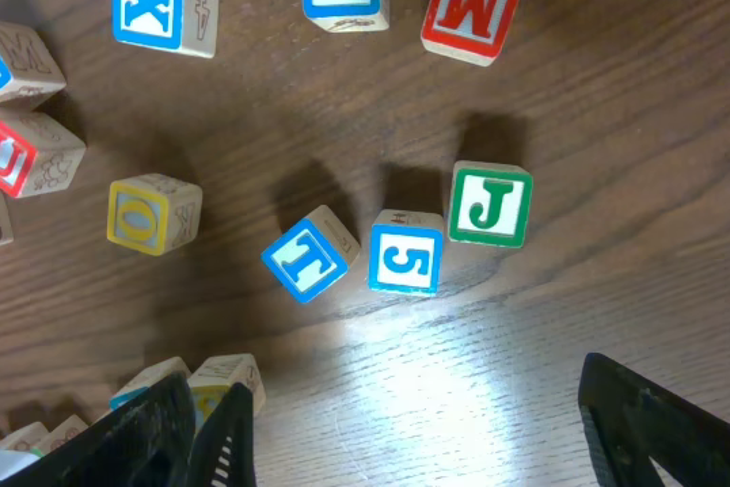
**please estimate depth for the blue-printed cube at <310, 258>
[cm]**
19.3

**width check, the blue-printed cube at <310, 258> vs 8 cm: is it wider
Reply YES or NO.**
NO.

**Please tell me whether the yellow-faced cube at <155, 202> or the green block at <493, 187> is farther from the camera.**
yellow-faced cube

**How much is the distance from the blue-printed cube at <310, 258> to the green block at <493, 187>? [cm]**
8.3

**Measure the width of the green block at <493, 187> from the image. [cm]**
3.0

